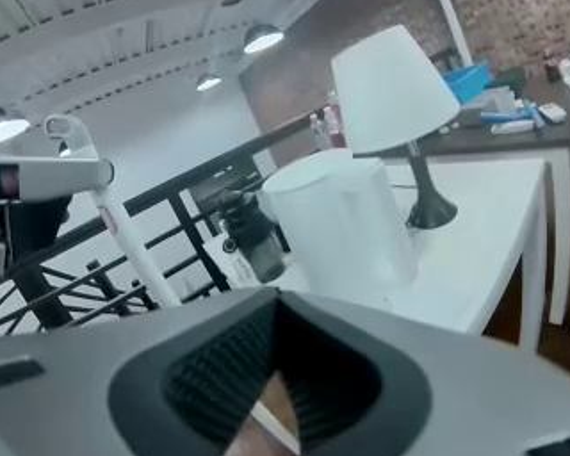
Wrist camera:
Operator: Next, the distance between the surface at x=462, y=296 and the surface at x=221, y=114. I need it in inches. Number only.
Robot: 210
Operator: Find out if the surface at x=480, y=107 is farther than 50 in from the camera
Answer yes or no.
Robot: no
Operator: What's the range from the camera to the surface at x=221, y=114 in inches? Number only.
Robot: 193
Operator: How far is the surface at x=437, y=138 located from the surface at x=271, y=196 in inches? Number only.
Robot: 31
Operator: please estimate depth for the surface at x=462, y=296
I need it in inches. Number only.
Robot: 13
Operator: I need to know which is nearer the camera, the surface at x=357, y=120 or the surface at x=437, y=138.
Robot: surface at x=357, y=120
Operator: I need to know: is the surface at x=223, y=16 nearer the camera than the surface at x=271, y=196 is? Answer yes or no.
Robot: no
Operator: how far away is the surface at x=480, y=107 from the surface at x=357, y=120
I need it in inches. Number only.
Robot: 27
